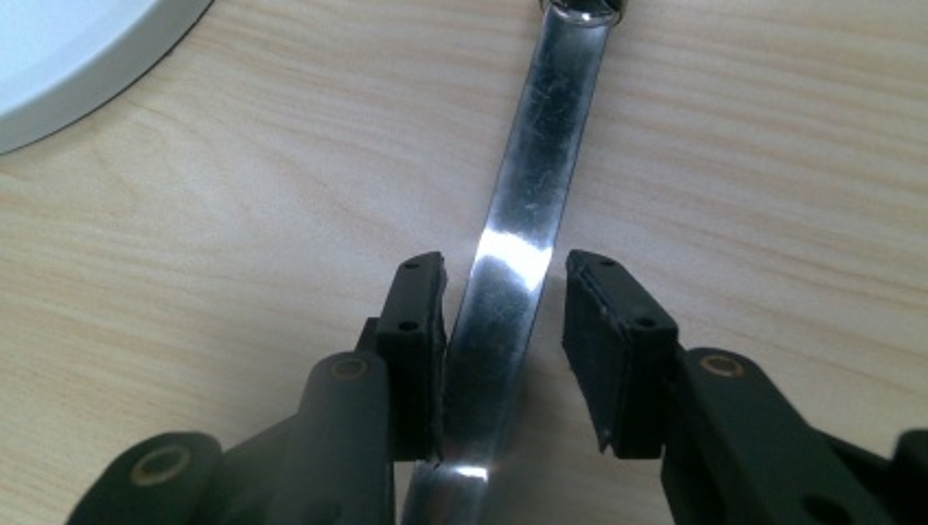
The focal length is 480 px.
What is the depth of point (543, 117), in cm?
10.0
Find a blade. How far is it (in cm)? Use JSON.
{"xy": [491, 333], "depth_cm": 9.3}
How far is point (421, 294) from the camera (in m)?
0.082
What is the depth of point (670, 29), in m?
0.132
